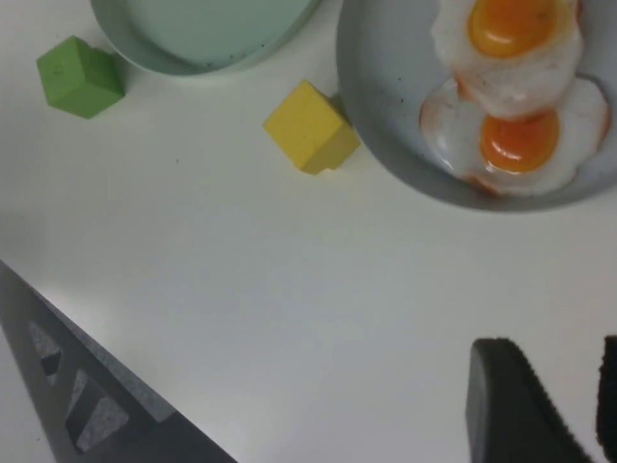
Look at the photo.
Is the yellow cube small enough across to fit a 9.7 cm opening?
Yes.
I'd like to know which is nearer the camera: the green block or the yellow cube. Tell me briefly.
Looks like the yellow cube.
